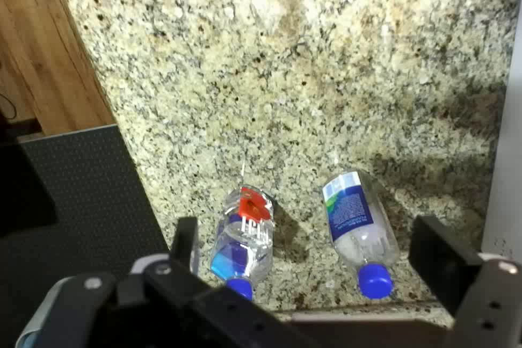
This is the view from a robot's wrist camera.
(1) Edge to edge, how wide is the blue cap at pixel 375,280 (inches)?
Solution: 1.2 in
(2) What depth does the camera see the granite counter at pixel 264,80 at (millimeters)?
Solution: 460 mm
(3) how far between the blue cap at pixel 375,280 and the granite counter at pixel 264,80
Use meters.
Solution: 0.252 m
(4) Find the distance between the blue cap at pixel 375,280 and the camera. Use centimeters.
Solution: 37.7 cm
